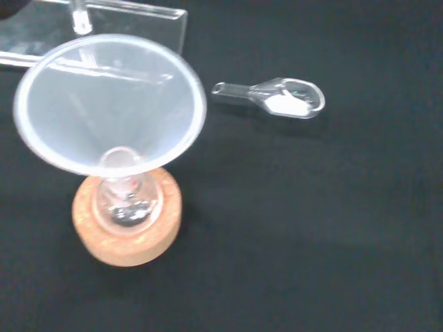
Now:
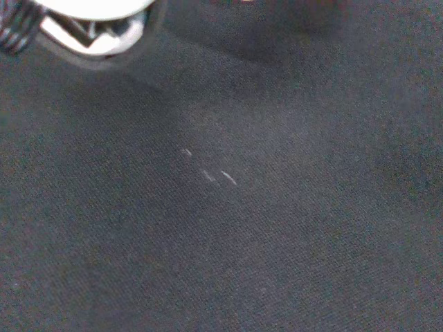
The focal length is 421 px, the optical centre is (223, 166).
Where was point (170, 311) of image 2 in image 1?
[316, 220]
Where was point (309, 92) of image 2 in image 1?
[339, 145]
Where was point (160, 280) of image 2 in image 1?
[310, 212]
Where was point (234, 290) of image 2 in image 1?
[333, 212]
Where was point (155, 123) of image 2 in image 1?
[292, 165]
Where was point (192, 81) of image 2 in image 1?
[298, 149]
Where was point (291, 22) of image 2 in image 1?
[325, 121]
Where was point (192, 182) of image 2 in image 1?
[310, 182]
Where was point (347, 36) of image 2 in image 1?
[347, 122]
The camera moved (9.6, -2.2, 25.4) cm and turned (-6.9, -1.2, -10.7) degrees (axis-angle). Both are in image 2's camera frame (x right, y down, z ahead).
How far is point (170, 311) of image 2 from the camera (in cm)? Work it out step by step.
Same point in image 1: (316, 220)
Lens distortion: small
Corrected for the turn = (316, 220) rotated by (6.9, 1.2, 10.7) degrees = (317, 186)
Disparity in x = 317 − 170 = 147 px
Pixels from centre = 317 − 223 = 94 px
Depth = (focal length × move right − pixels from centre × move ahead) ÷ disparity = (421 × 9.6 − 94 × 25.4) ÷ 147 = (4041.6 − 2387.6) ÷ 147 = 1654 ÷ 147 = 11.3 cm
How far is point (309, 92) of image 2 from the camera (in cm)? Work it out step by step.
Same point in image 1: (339, 145)
Lens distortion: small
Corrected for the turn = (339, 145) rotated by (6.9, 1.2, 10.7) degrees = (356, 117)
Disparity in x = 356 − 309 = 47 px
Pixels from centre = 356 − 223 = 133 px
Depth = (focal length × move right − pixels from centre × move ahead) ÷ disparity = (421 × 9.6 − 133 × 25.4) ÷ 47 = (4041.6 − 3378.2) ÷ 47 = 663.4 ÷ 47 = 14.1 cm
